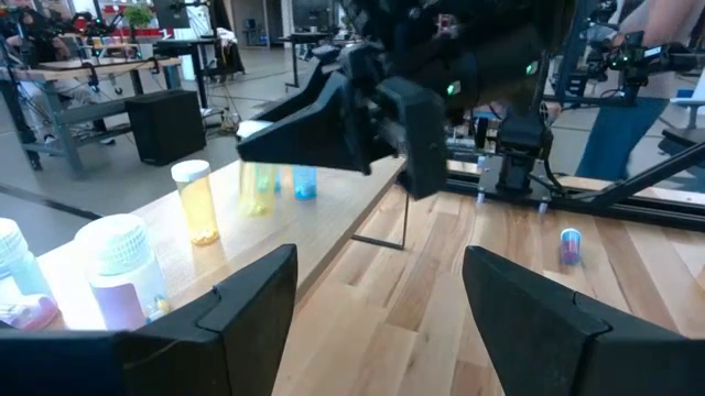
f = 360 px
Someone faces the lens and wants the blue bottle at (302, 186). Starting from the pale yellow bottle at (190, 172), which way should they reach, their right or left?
left
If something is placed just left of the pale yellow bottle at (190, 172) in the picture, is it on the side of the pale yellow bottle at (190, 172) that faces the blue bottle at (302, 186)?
no
